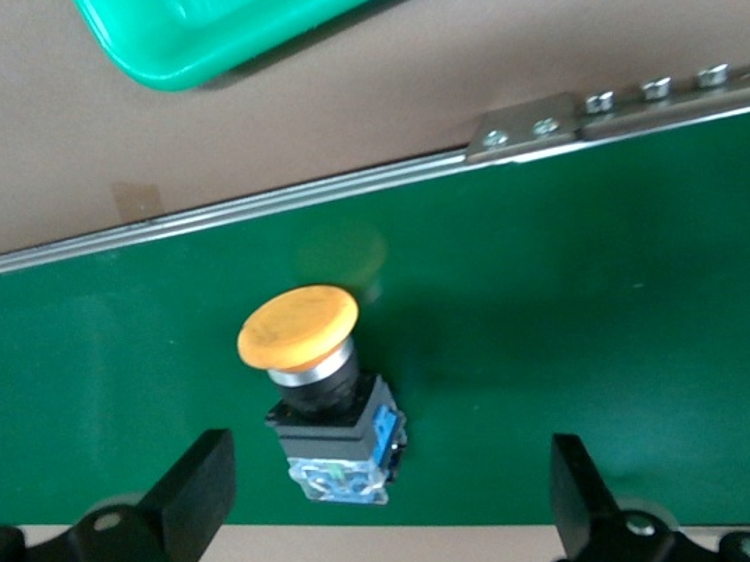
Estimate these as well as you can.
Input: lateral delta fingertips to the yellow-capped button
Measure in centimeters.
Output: Left: 3.1 cm
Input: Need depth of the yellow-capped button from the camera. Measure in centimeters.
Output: 17.2 cm
